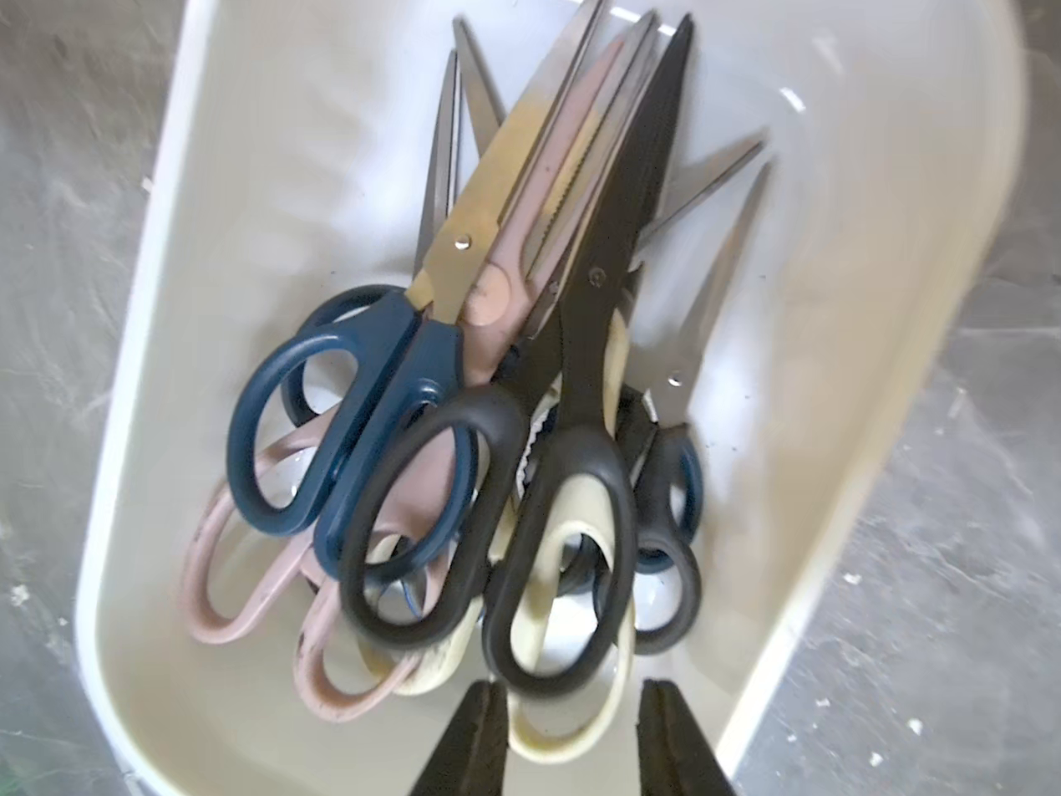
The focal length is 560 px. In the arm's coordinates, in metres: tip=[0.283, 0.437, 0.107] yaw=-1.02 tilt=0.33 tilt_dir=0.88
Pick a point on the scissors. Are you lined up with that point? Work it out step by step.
Scissors: at (581, 480)
Spot straight below the gripper: (586, 536)
Offset right in the picture ≈ 0.000 m
Offset up in the picture ≈ 0.022 m
Picture right, in the arm's axes = (cos(yaw), sin(yaw)) = (cos(-1.02), sin(-1.02)) = (0.523, -0.852)
Picture up, in the arm's axes = (-sin(yaw), cos(yaw)) = (0.852, 0.523)
Move = offset right × picture right + offset up × picture up = 0.000 × (0.523, -0.852) + 0.022 × (0.852, 0.523) = (0.019, 0.012) m
Target = tip + move = (0.283, 0.437) + (0.019, 0.012) = (0.302, 0.449) m
Length of the move = √(0.019² + 0.012²) = 0.022 m
Lined up (within 0.02 m)? 0.022 ≥ 0.02, so no
